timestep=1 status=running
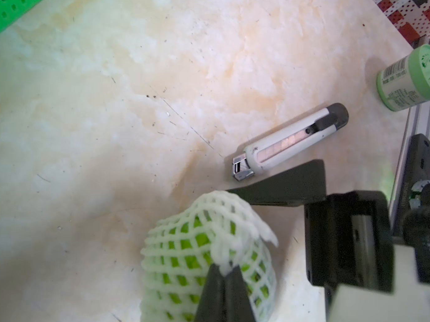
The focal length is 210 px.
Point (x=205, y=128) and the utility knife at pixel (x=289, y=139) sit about 8.3cm from each other.
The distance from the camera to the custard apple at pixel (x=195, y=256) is 9.4cm.
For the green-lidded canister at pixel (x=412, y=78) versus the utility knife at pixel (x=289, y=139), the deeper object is the green-lidded canister.
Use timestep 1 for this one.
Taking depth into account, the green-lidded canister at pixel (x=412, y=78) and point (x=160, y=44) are 29.8cm apart.
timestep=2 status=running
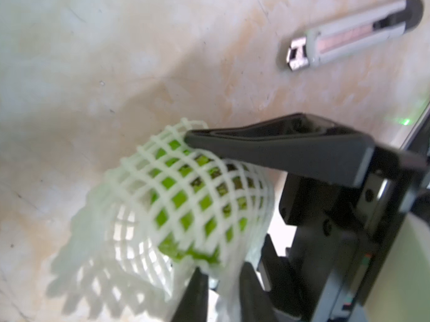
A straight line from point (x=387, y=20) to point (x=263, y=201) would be 19.4cm long.
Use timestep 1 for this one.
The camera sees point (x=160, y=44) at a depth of 18.5cm.
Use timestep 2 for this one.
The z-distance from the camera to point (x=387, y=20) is 17.4cm.
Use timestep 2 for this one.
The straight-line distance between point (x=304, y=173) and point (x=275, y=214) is 11.3cm.
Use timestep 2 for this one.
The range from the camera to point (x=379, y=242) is 9.7cm.
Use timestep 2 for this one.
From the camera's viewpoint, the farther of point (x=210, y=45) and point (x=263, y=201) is point (x=210, y=45).
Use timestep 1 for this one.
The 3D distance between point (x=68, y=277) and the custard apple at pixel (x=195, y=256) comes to 10.0cm.
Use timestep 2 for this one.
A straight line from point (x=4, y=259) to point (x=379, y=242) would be 20.1cm long.
